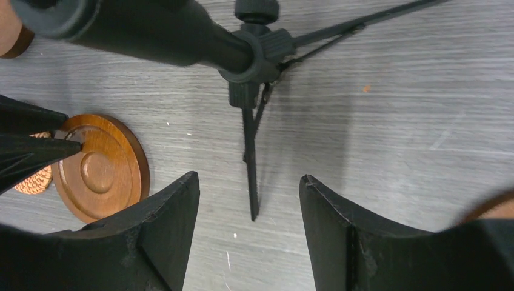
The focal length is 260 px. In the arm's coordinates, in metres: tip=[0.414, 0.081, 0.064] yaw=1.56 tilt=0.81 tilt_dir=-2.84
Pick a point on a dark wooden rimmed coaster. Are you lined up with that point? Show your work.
Dark wooden rimmed coaster: pixel (102, 176)
Where the gripper would land, going straight down: (270, 165)
Offset right in the picture ≈ -0.161 m
Offset up in the picture ≈ -0.019 m
Picture right, in the arm's axes = (cos(yaw), sin(yaw)) = (cos(1.56), sin(1.56)) = (0.011, 1.000)
Picture up, in the arm's axes = (-sin(yaw), cos(yaw)) = (-1.000, 0.011)
Move = offset right × picture right + offset up × picture up = -0.161 × (0.011, 1.000) + (-0.019) × (-1.000, 0.011) = (0.017, -0.161) m
Goal = tip + move = (0.414, 0.081) + (0.017, -0.161) = (0.431, -0.080) m
Distance to move = √(0.017² + (-0.161)²) = 0.162 m
Lined up (within 0.02 m)? 0.162 ≥ 0.02, so no
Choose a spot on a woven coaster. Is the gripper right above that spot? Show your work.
Woven coaster: pixel (34, 184)
Where the gripper would land, going straight down: (270, 165)
Offset right in the picture ≈ -0.261 m
Offset up in the picture ≈ -0.036 m
Picture right, in the arm's axes = (cos(yaw), sin(yaw)) = (cos(1.56), sin(1.56)) = (0.011, 1.000)
Picture up, in the arm's axes = (-sin(yaw), cos(yaw)) = (-1.000, 0.011)
Move = offset right × picture right + offset up × picture up = -0.261 × (0.011, 1.000) + (-0.036) × (-1.000, 0.011) = (0.033, -0.261) m
Goal = tip + move = (0.414, 0.081) + (0.033, -0.261) = (0.447, -0.180) m
Distance to move = √(0.033² + (-0.261)²) = 0.263 m
Lined up (within 0.02 m)? 0.263 ≥ 0.02, so no
